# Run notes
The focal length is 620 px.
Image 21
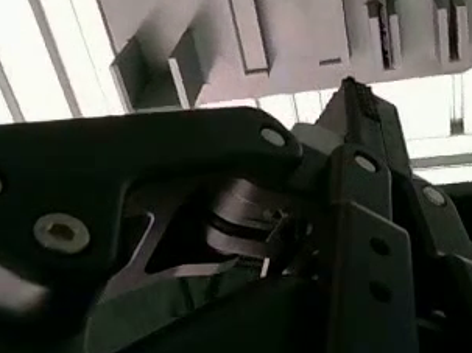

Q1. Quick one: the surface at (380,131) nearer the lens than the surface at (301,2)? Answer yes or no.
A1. Yes

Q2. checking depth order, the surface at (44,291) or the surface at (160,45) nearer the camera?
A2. The surface at (44,291)

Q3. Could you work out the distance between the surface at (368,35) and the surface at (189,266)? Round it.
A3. 10 inches

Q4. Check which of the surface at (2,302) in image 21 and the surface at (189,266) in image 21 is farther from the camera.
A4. The surface at (189,266) in image 21

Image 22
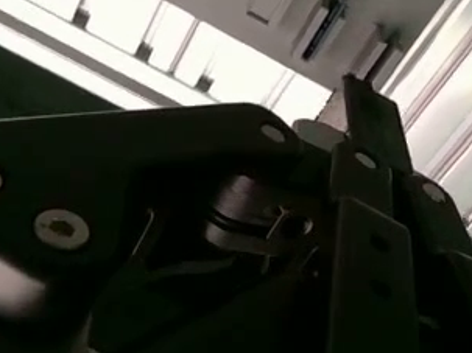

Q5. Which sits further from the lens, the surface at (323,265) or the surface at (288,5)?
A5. The surface at (288,5)

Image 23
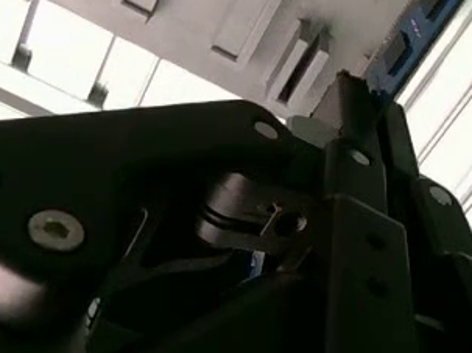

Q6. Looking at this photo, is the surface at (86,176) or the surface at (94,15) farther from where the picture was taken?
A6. The surface at (94,15)

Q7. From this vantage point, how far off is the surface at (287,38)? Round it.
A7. 11 inches

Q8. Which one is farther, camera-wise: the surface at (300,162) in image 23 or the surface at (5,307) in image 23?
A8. The surface at (300,162) in image 23

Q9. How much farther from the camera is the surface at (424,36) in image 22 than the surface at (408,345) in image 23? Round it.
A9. 10 inches

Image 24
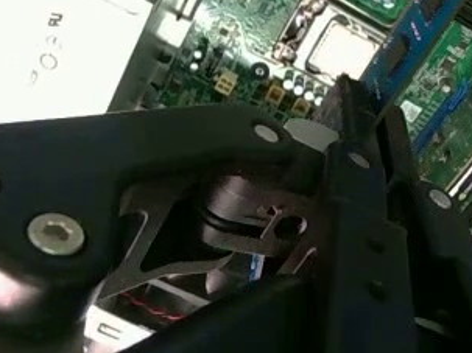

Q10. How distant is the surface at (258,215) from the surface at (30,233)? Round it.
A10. 2 inches

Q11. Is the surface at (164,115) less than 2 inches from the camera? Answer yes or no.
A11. No

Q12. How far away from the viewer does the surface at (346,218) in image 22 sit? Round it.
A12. 4 inches

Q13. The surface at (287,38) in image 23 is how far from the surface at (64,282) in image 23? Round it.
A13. 9 inches

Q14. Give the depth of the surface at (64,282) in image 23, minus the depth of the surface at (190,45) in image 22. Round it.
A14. -12 inches

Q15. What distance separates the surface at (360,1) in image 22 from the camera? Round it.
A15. 13 inches

